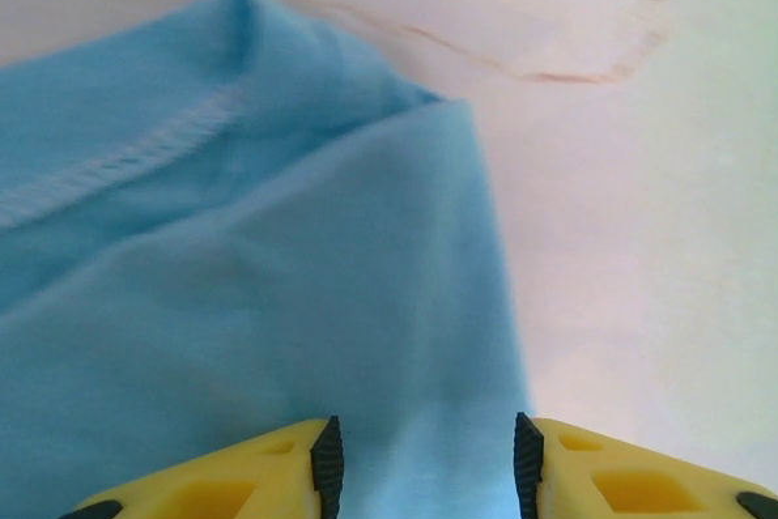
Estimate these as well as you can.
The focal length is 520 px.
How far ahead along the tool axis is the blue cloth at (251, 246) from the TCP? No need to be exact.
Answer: 0.02m.
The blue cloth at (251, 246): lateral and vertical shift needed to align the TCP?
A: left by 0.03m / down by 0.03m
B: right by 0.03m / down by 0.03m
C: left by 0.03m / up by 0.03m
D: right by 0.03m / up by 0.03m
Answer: C: left by 0.03m / up by 0.03m
